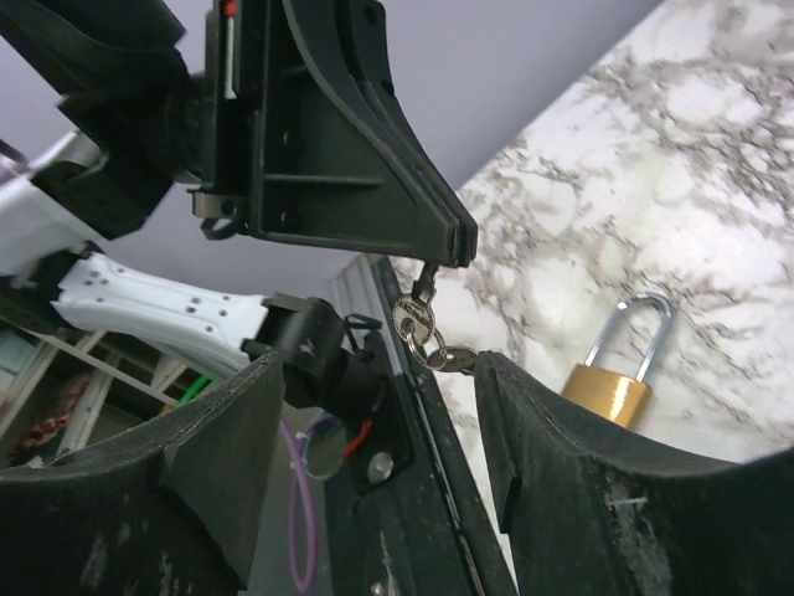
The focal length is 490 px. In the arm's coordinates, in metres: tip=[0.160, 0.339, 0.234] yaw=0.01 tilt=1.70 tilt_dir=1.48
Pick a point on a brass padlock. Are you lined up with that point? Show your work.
Brass padlock: at (615, 396)
Going straight down, the gripper lands at: (655, 577)
Error right in the picture ~ 0.021 m (measured parallel to the ground, though from here the point appears left of the landing spot)
Error up in the picture ~ 0.100 m
Picture right, in the arm's axes = (cos(yaw), sin(yaw)) = (cos(0.01), sin(0.01)) = (1.000, 0.010)
Picture up, in the arm's axes = (-sin(yaw), cos(yaw)) = (-0.010, 1.000)
Move = error right * picture right + error up * picture up = 0.021 * (1.000, 0.010) + 0.100 * (-0.010, 1.000) = (0.020, 0.100) m
New position = tip + move = (0.160, 0.339) + (0.020, 0.100) = (0.180, 0.439) m
Length of the move = sqrt(0.020**2 + 0.100**2) = 0.102 m
Lined up (within 0.02 m)? 0.102 >= 0.02, so no
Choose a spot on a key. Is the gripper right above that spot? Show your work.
Key: at (412, 316)
Going straight down, the gripper lands at: (655, 577)
Error right in the picture ~ 0.006 m (measured parallel to the ground, though from here the point appears left of the landing spot)
Error up in the picture ~ 0.025 m
Picture right, in the arm's axes = (cos(yaw), sin(yaw)) = (cos(0.01), sin(0.01)) = (1.000, 0.010)
Picture up, in the arm's axes = (-sin(yaw), cos(yaw)) = (-0.010, 1.000)
Move = error right * picture right + error up * picture up = 0.006 * (1.000, 0.010) + 0.025 * (-0.010, 1.000) = (0.006, 0.025) m
New position = tip + move = (0.160, 0.339) + (0.006, 0.025) = (0.166, 0.364) m
Length of the move = sqrt(0.006**2 + 0.025**2) = 0.026 m
Lined up (within 0.02 m)? 0.026 >= 0.02, so no
